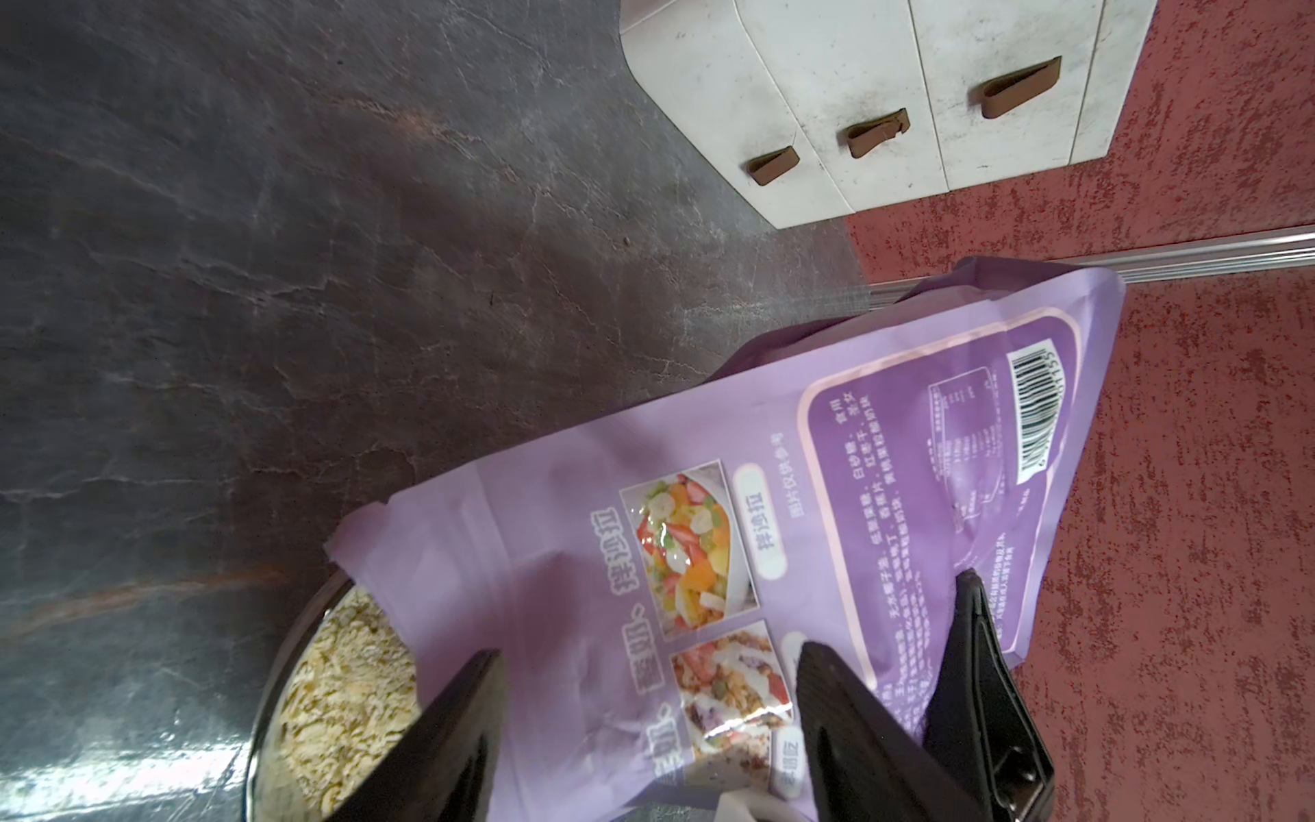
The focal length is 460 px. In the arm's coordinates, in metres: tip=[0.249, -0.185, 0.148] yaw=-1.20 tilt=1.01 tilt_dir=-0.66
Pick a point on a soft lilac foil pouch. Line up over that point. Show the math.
Soft lilac foil pouch: at (783, 506)
Where the gripper would land: (546, 624)
Gap right in the picture: about 0.042 m
Gap up in the picture: about 0.025 m
Picture right, in the arm's axes = (cos(yaw), sin(yaw)) = (cos(-1.20), sin(-1.20)) = (0.362, -0.932)
Picture up, in the arm's axes = (-sin(yaw), cos(yaw)) = (0.932, 0.362)
Move = gap right * picture right + gap up * picture up = 0.042 * (0.362, -0.932) + 0.025 * (0.932, 0.362) = (0.039, -0.030) m
Target = tip + move = (0.249, -0.185) + (0.039, -0.030) = (0.288, -0.215) m
Length of the move = sqrt(0.039^2 + (-0.030)^2) = 0.049 m
Lined up to begin with (within 0.02 m)? 0.049 >= 0.02, so no
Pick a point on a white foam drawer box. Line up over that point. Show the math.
White foam drawer box: at (846, 107)
Where the gripper would land: (546, 624)
Gap right in the picture: about 0.248 m
Gap up in the picture: about 0.231 m
Picture right, in the arm's axes = (cos(yaw), sin(yaw)) = (cos(-1.20), sin(-1.20)) = (0.362, -0.932)
Picture up, in the arm's axes = (-sin(yaw), cos(yaw)) = (0.932, 0.362)
Move = gap right * picture right + gap up * picture up = 0.248 * (0.362, -0.932) + 0.231 * (0.932, 0.362) = (0.305, -0.148) m
Target = tip + move = (0.249, -0.185) + (0.305, -0.148) = (0.554, -0.333) m
Length of the move = sqrt(0.305^2 + (-0.148)^2) = 0.339 m
Lined up to begin with (within 0.02 m)? 0.339 >= 0.02, so no
